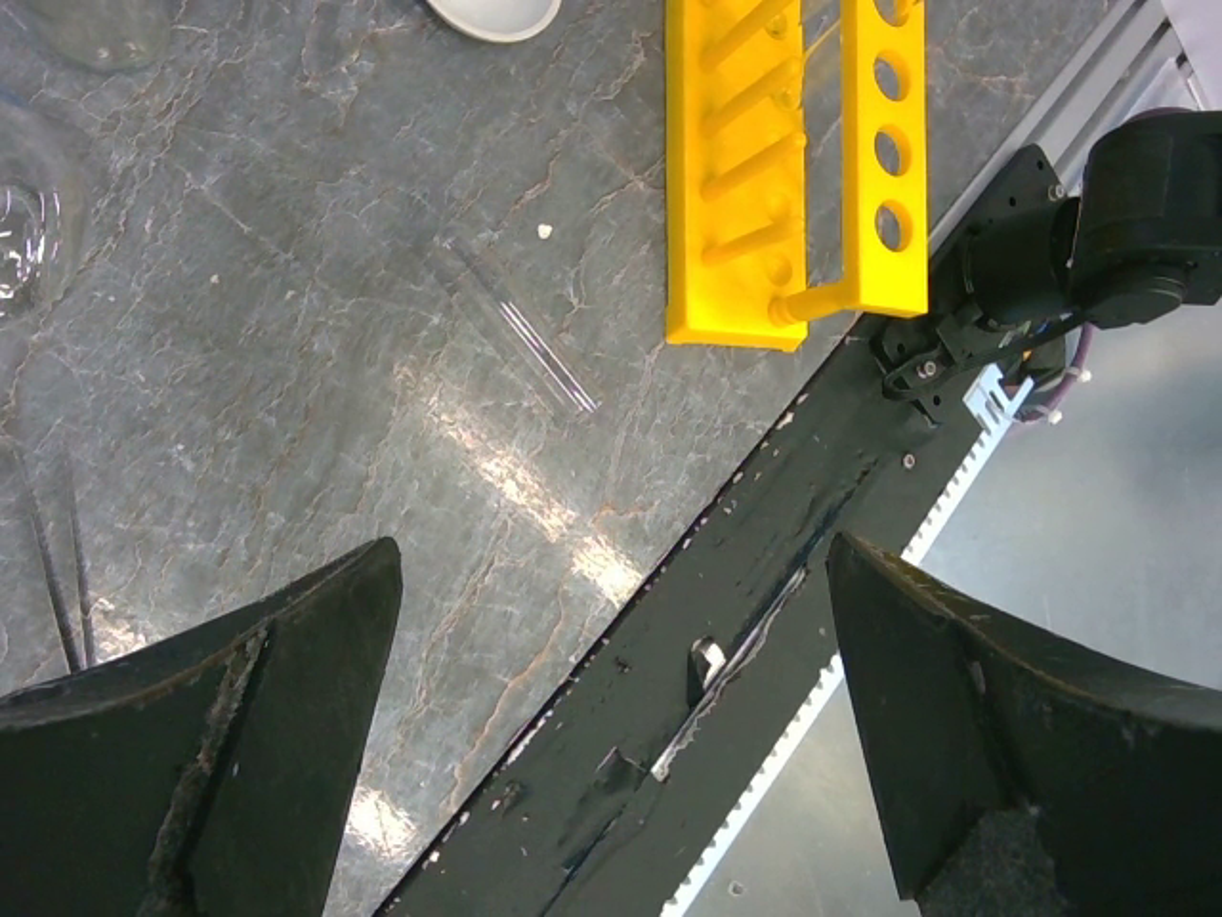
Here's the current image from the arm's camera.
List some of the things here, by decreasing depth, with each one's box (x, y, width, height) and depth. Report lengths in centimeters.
1. yellow test tube rack: [666, 0, 262, 352]; 36.7 cm
2. clear glass tube: [430, 233, 170, 182]; 32.2 cm
3. metal tweezers: [13, 445, 84, 227]; 25.5 cm
4. clear glass tube: [0, 94, 86, 225]; 25.4 cm

